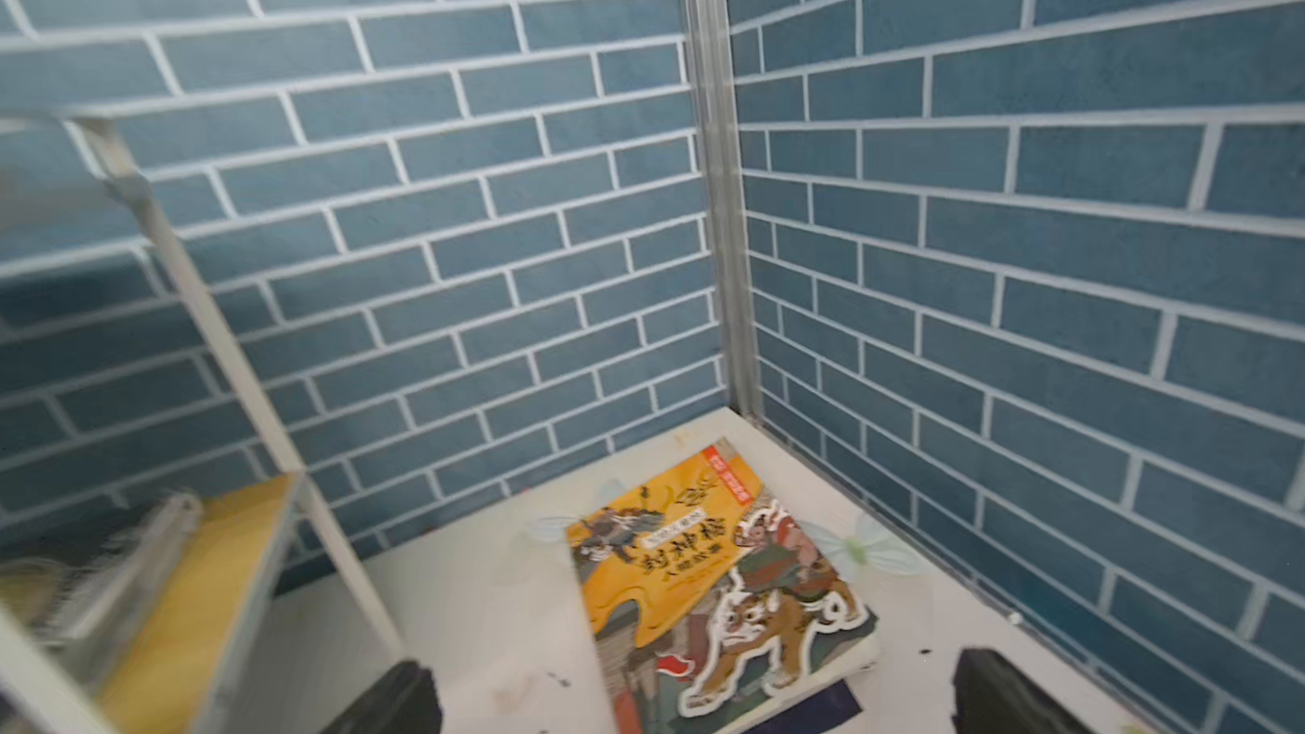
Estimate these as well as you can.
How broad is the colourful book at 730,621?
184 millimetres or so.
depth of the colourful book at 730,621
Depth: 395 millimetres.
